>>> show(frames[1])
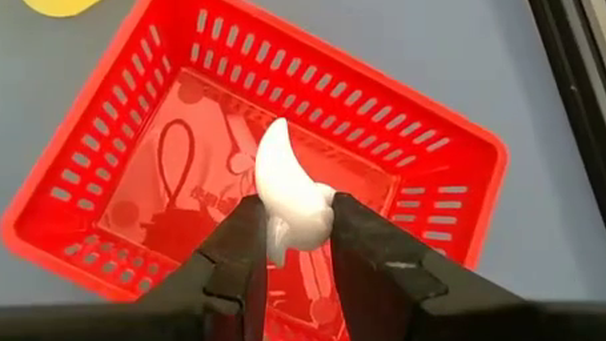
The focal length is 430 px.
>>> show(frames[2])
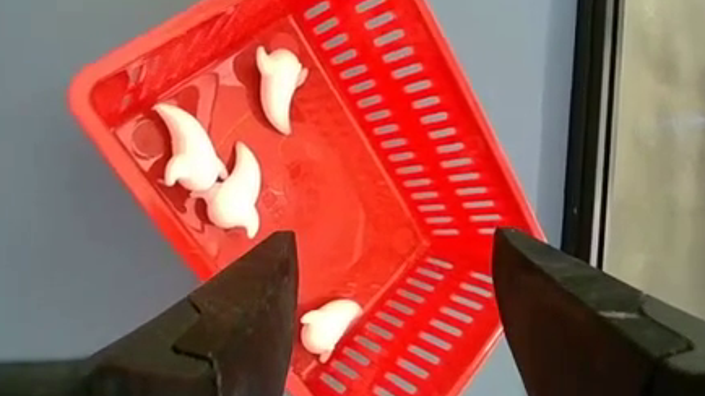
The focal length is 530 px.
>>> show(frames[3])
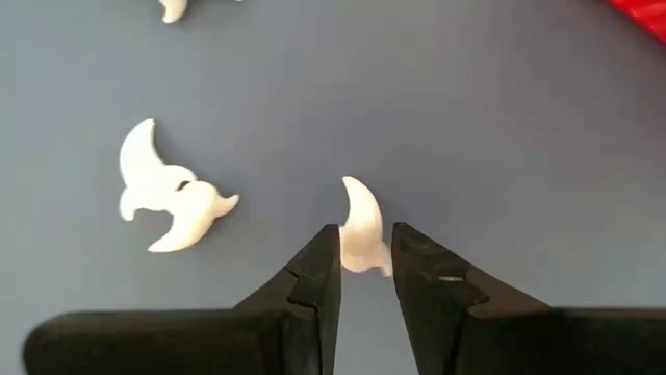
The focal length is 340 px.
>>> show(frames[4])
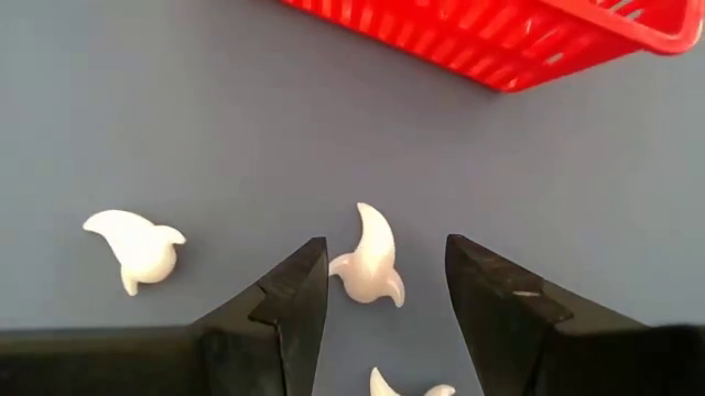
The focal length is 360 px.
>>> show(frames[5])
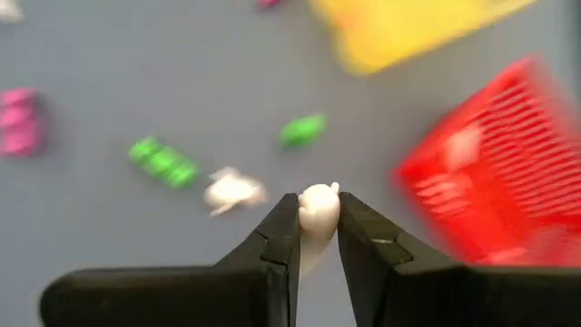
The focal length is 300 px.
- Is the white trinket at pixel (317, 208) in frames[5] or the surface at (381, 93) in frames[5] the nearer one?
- the white trinket at pixel (317, 208) in frames[5]
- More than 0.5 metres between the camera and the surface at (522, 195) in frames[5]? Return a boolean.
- false
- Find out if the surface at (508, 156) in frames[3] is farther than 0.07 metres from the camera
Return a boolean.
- true
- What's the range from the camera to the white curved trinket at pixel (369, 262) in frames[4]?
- 0.117 metres
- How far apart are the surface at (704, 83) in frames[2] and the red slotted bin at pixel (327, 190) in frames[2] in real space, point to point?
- 2.306 metres
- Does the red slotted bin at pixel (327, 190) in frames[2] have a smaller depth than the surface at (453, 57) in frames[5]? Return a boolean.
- true
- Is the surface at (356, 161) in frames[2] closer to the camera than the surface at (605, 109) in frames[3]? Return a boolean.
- false
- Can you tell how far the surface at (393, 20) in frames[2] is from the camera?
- 0.186 metres
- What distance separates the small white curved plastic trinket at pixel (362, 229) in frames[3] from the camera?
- 0.122 metres
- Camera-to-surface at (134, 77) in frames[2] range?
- 0.135 metres
